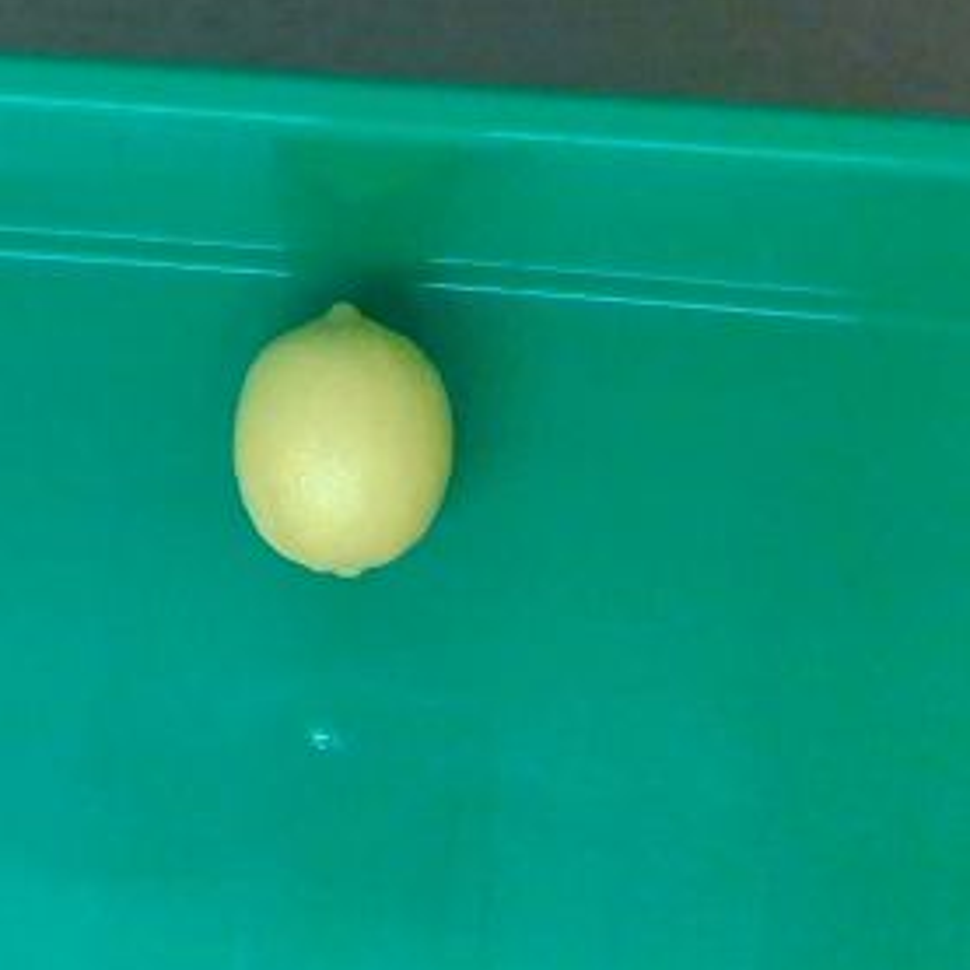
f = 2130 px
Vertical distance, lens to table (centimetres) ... 55
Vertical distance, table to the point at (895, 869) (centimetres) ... 0
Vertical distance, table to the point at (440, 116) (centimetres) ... 13
